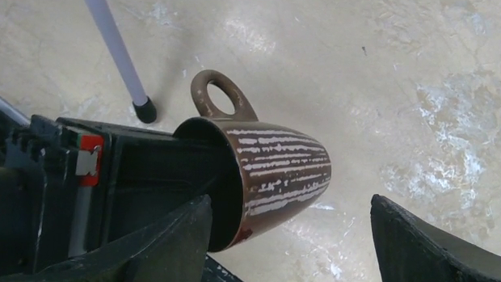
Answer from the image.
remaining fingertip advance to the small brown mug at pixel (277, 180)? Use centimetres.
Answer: 3.5 centimetres in the pointing direction.
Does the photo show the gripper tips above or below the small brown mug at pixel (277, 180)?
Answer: The gripper tips appear below the small brown mug at pixel (277, 180) in the photo.
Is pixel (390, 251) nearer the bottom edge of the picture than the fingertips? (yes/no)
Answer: Yes.
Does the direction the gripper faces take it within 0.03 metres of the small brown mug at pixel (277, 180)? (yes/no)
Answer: yes
